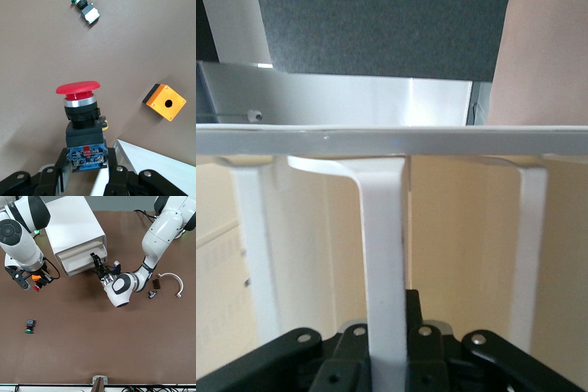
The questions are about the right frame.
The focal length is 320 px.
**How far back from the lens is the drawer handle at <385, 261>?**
Approx. 10.0cm

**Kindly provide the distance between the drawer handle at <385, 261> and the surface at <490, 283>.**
Approx. 13.2cm

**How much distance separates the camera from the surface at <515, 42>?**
Approx. 44.5cm

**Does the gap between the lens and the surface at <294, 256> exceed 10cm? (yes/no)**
Yes

